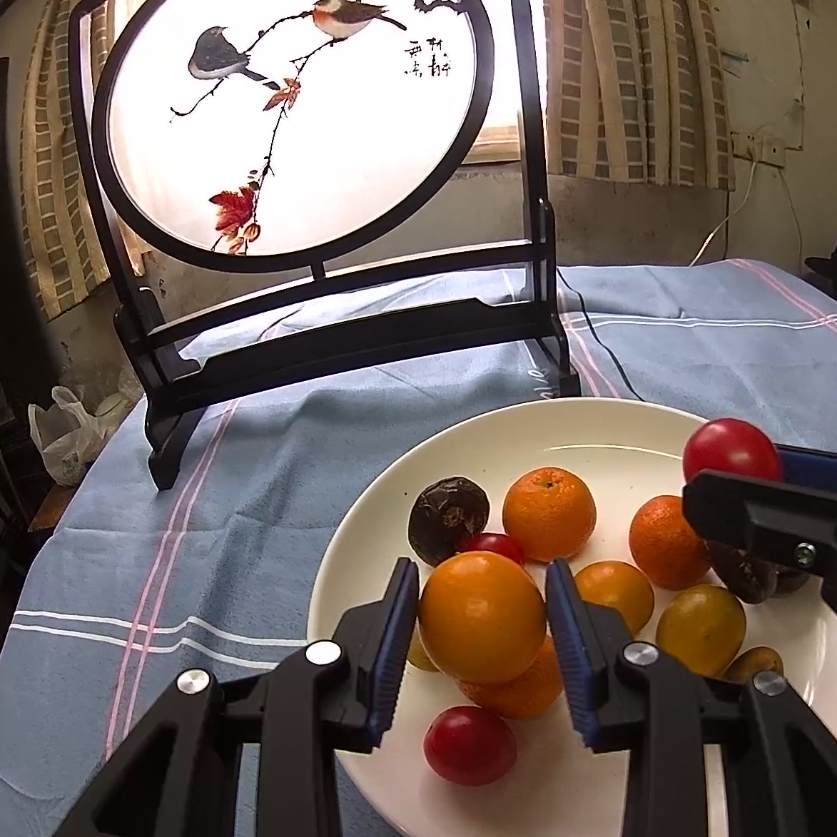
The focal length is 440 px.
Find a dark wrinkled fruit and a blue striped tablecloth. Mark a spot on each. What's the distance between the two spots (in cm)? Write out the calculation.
Dark wrinkled fruit: pixel (448, 519), depth ≈ 18.8 cm
Blue striped tablecloth: pixel (202, 565), depth ≈ 22.5 cm
Difference in the image plane ≈ 16.1 cm
Depth difference = 22.5 - 18.8 = 3.7 cm
Distance = √(difference in the image plane² + depth difference²) = √(16.1² + 3.7²) = 16.5 cm
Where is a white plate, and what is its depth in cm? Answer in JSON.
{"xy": [601, 437], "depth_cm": 25.8}
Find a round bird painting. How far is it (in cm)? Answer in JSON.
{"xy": [287, 115], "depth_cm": 20.7}
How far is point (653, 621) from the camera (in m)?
0.18
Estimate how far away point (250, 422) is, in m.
0.33
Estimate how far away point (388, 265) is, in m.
0.29
